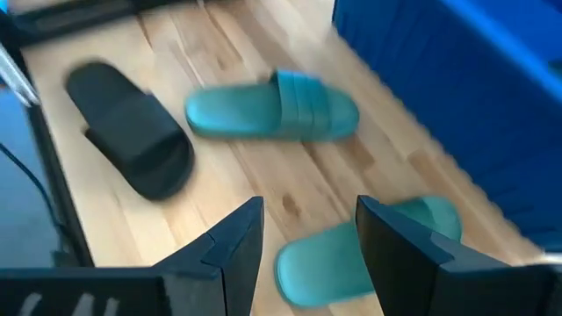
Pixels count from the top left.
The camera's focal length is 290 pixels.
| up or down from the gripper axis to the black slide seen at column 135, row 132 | down |
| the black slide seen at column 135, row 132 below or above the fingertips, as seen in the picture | above |
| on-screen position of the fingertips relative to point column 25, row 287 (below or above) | above |
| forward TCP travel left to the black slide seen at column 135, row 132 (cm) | 26.1 |
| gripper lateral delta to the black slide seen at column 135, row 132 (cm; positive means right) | -20.7 |
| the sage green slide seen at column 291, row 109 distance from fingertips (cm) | 30.4 |
